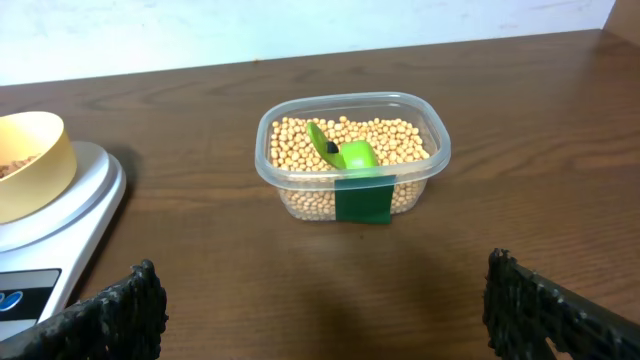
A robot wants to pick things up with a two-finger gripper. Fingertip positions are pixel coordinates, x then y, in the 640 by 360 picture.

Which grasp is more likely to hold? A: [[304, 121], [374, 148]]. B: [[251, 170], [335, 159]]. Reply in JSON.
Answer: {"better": "B", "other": "slips"}

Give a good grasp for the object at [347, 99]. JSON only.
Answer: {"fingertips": [[257, 181], [352, 161]]}

